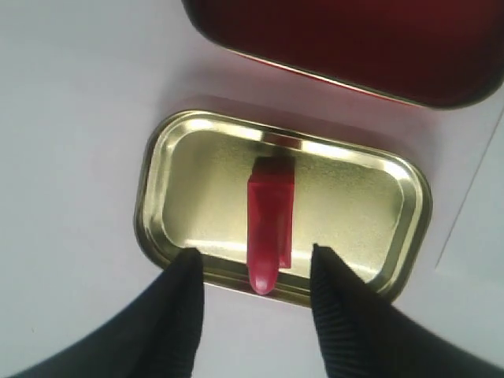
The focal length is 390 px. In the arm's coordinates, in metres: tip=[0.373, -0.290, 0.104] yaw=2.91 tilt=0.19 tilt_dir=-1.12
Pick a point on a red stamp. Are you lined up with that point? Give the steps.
Red stamp: pixel (272, 208)
Spot straight below the gripper: (267, 225)
Gap right in the image ≈ 0.002 m
Gap up in the image ≈ 0.006 m
Image right, in the arm's axes = (cos(yaw), sin(yaw)) = (cos(2.91), sin(2.91)) = (-0.973, 0.230)
Image up, in the arm's axes = (-sin(yaw), cos(yaw)) = (-0.230, -0.973)
Move = gap right × image right + gap up × image up = 0.002 × (-0.973, 0.230) + 0.006 × (-0.230, -0.973) = (-0.003, -0.005) m
New position = tip + move = (0.373, -0.290) + (-0.003, -0.005) = (0.370, -0.295) m
Distance to move = √((-0.003)² + (-0.005)²) = 0.006 m
Lined up (within 0.02 m)? 0.006 < 0.02, so yes
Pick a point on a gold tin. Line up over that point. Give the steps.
Gold tin: pixel (148, 199)
Spot straight below the gripper: (267, 225)
Gap right in the image ≈ -0.062 m
Gap up in the image ≈ 0.002 m
Image right, in the arm's axes = (cos(yaw), sin(yaw)) = (cos(2.91), sin(2.91)) = (-0.973, 0.230)
Image up, in the arm's axes = (-sin(yaw), cos(yaw)) = (-0.230, -0.973)
Move = gap right × image right + gap up × image up = -0.062 × (-0.973, 0.230) + 0.002 × (-0.230, -0.973) = (0.060, -0.016) m
New position = tip + move = (0.373, -0.290) + (0.060, -0.016) = (0.433, -0.306) m
Distance to move = √(0.060² + (-0.016)²) = 0.062 m
Lined up already (within 0.02 m)? 0.062 ≥ 0.02, so no
